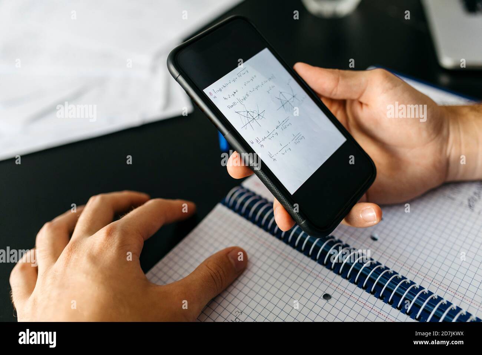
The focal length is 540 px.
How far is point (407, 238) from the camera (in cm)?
32.7
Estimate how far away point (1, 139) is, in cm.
39.2
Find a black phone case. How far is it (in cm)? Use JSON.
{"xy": [242, 149], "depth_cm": 29.9}
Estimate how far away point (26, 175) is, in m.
0.378
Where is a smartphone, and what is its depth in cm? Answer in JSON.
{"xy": [275, 122], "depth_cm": 31.1}
